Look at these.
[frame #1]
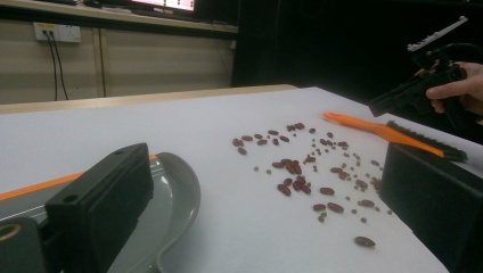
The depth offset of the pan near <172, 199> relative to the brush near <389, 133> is -23.2 cm.
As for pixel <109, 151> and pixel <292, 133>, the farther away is pixel <292, 133>.
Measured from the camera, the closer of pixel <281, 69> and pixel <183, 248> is pixel <183, 248>.
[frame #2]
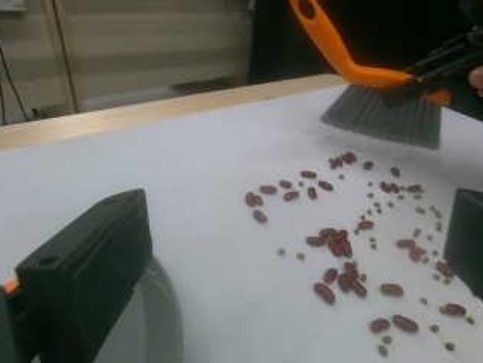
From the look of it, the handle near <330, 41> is 33.0 cm from the camera.
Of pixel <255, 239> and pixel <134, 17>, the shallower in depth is pixel <255, 239>.
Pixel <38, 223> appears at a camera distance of 25.9 cm.
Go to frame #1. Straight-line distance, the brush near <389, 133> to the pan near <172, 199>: 41.7 cm.
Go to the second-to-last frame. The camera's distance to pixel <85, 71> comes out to 129.1 cm.
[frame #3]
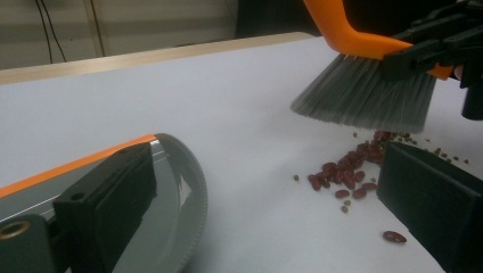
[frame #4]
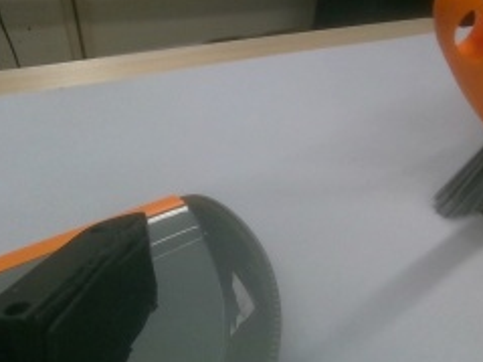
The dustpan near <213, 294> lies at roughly 20.6 cm from the camera.
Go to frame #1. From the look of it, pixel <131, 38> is 139.4 cm from the camera.
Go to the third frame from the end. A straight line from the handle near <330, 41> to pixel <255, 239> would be 21.6 cm long.
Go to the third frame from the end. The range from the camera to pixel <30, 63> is 123.5 cm.
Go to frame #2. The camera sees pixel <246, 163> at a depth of 35.3 cm.
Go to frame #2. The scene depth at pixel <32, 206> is 27.4 cm.
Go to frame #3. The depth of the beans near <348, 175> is 24.3 cm.
